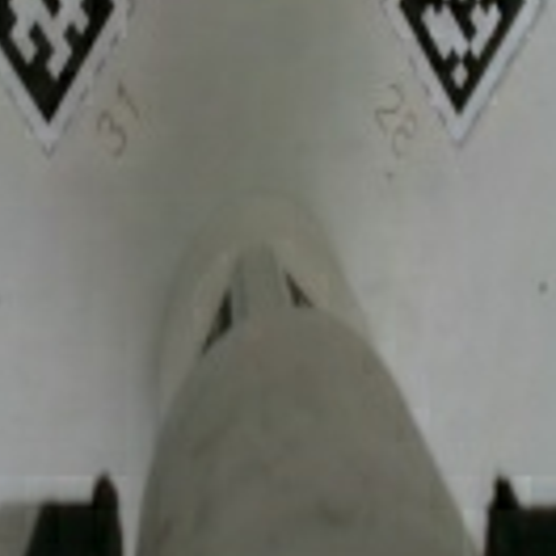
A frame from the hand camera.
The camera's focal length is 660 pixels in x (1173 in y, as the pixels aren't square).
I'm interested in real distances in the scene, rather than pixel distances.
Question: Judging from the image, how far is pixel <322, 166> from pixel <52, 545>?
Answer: I'd say 0.074 m.

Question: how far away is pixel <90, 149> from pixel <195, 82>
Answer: About 0.023 m apart.

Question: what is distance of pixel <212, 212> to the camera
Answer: It's 0.142 m away.

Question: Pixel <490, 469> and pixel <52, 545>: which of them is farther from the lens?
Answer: The more distant is pixel <490, 469>.

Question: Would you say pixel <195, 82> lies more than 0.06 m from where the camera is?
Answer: Yes

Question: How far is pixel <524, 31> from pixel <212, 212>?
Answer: I'd say 0.071 m.

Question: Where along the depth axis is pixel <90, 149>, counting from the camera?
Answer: The camera is 0.137 m from pixel <90, 149>.

